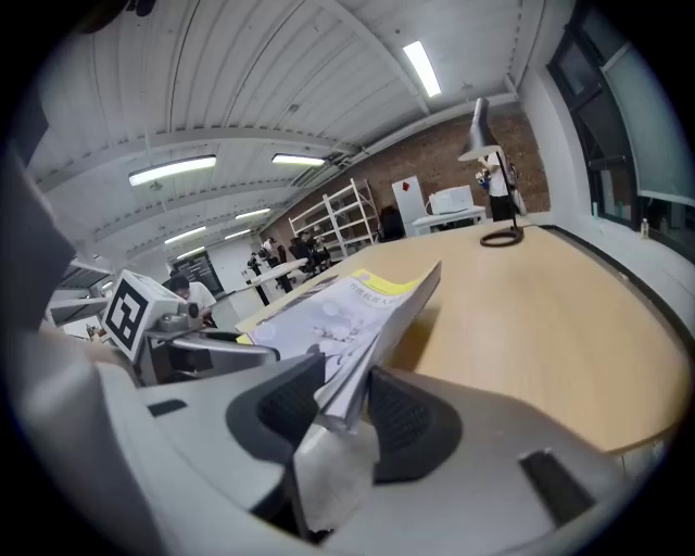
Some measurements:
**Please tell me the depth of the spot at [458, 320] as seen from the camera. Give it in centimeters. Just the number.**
22.4

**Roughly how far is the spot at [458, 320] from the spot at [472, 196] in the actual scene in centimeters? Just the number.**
379.5

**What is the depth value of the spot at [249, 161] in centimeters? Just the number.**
252.9

